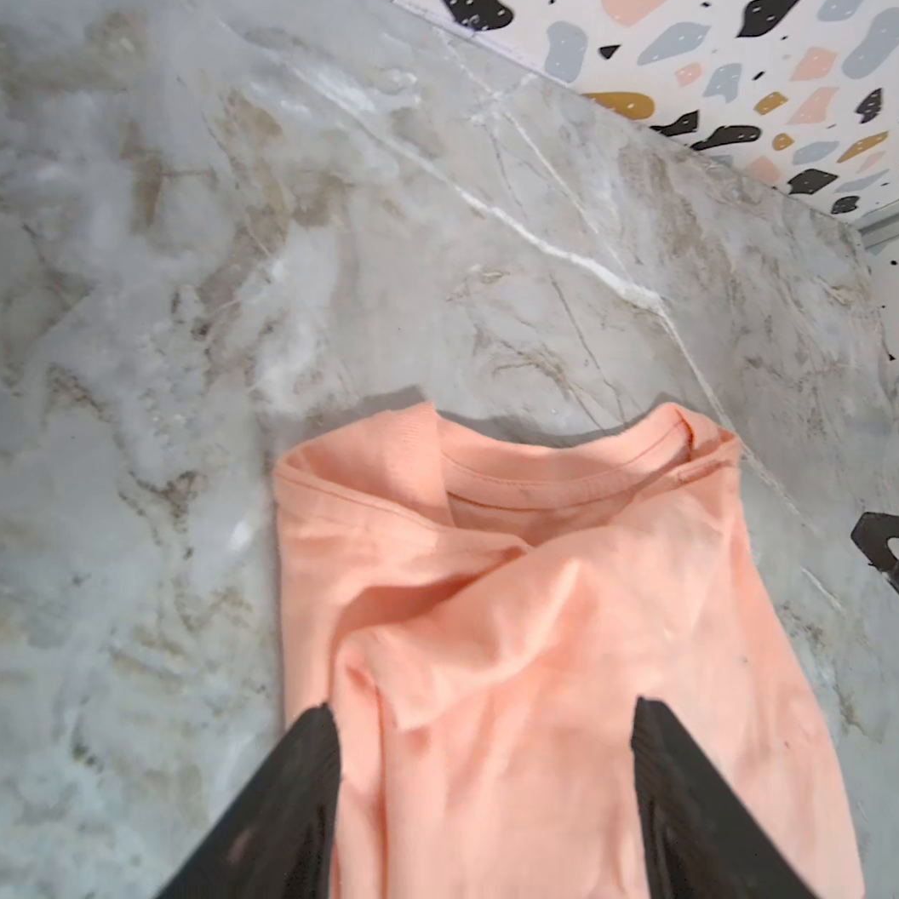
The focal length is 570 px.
tool tip to the shirt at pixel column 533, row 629, distance please
In centimeters, please.

8.1 cm.

